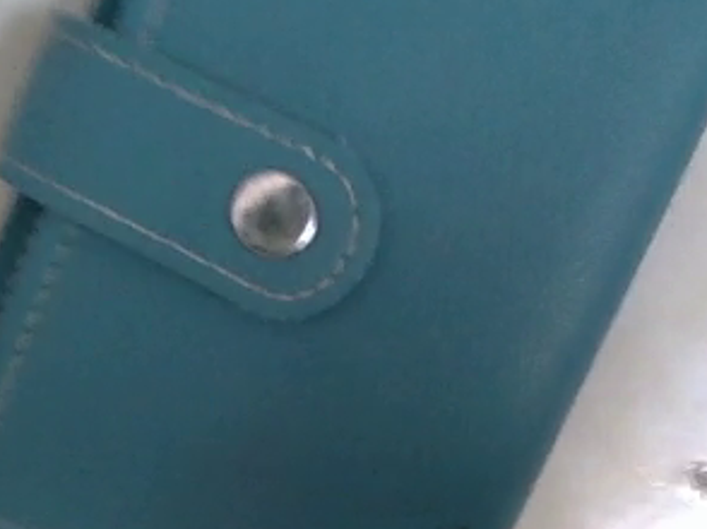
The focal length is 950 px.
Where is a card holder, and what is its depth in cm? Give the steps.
Pixel: (349, 162)
Opposite edges: (35, 71), (600, 343)
Size in the image = √((600 − 35)² + (343 − 71)²) = 627 px
Real size ≈ 7.5 cm
Distance = focal length × real size ÷ size in the image = 950 × 7.5 ÷ 627 = 11.4 cm
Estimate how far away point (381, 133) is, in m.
0.110
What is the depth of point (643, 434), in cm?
13.8
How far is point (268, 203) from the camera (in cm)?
10.9
